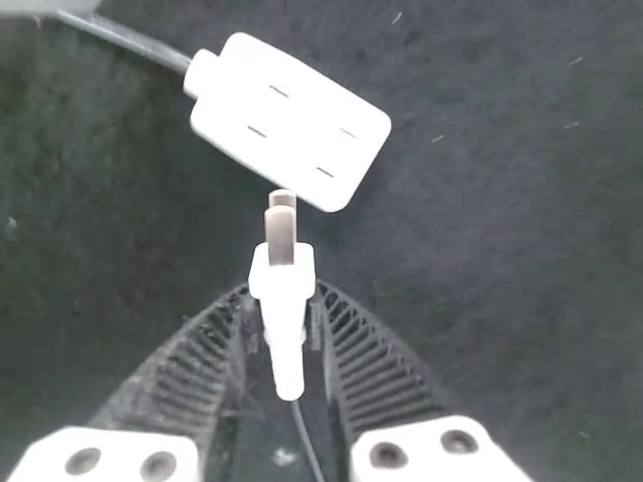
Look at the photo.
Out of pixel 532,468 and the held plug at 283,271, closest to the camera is the held plug at 283,271.
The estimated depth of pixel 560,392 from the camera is 15.6 centimetres.
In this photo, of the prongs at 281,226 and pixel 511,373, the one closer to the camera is the prongs at 281,226.
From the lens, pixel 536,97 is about 14.4 centimetres away.
